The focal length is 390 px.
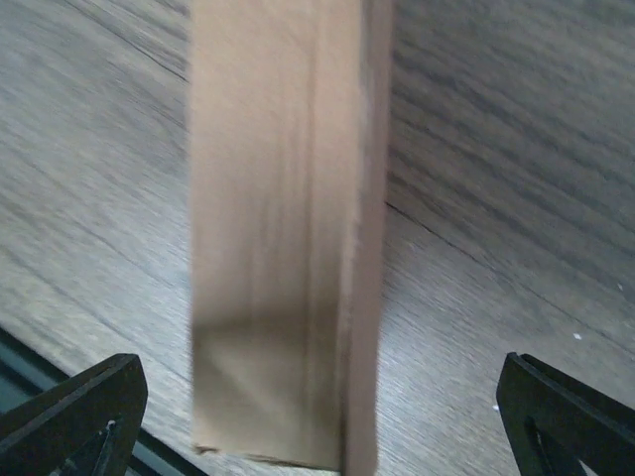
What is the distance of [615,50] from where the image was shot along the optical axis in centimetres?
16.2

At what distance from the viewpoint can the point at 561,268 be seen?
0.566 ft

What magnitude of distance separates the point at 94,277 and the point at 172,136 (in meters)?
0.090

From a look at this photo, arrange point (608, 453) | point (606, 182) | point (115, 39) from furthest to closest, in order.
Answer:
point (115, 39) → point (606, 182) → point (608, 453)

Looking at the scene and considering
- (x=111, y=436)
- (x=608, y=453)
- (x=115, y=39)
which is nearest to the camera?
(x=608, y=453)

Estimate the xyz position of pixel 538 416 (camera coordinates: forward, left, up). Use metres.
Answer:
(0.084, -0.049, -0.039)

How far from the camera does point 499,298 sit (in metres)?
0.178

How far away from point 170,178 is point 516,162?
0.168m

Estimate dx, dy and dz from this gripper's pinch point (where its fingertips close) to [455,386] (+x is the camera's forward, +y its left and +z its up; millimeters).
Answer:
(90, -66, -37)

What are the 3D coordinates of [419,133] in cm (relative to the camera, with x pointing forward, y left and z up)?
(17.8, -4.8, 4.8)

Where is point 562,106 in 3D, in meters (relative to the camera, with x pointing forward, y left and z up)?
(0.167, -0.107, 0.057)

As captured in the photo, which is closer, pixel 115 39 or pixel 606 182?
pixel 606 182

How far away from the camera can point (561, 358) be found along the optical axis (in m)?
0.176

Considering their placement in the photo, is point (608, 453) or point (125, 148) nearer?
point (608, 453)

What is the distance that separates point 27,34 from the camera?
0.208 meters

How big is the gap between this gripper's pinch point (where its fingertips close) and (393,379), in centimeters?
10.8

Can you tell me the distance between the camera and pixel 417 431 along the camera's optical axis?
0.623 ft

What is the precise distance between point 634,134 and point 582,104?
24 millimetres

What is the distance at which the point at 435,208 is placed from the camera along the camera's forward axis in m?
0.180

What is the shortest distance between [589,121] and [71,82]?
0.255m

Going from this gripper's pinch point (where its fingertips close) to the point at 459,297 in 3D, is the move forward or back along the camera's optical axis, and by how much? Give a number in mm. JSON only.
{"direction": "forward", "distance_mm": 86}

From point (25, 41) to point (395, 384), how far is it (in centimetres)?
26.7

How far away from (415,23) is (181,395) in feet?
0.728

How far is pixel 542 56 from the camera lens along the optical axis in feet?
0.546

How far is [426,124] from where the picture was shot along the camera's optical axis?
0.177 meters

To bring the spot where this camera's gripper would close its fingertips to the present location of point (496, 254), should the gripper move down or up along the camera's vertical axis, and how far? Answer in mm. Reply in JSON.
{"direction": "up", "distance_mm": 27}

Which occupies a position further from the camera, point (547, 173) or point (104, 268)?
point (104, 268)
